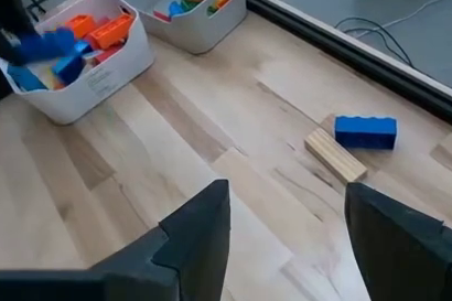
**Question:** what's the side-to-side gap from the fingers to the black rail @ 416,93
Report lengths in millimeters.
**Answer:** Right by 176 millimeters.

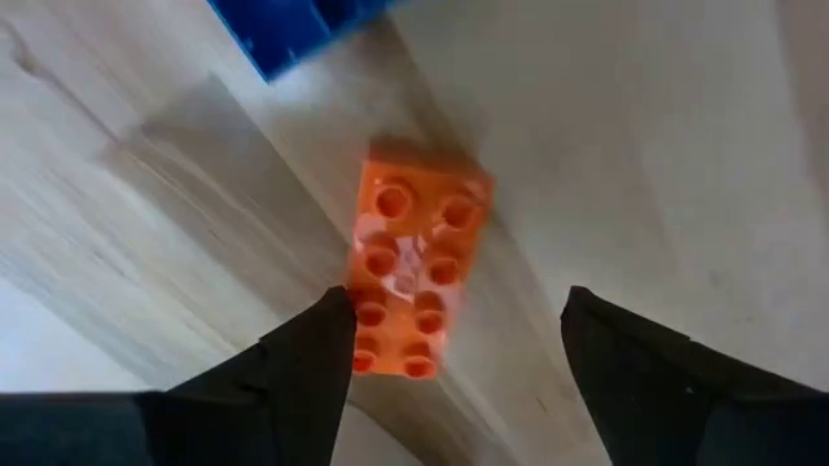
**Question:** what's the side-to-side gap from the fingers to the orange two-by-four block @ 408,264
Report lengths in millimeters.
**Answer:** Left by 13 millimeters.

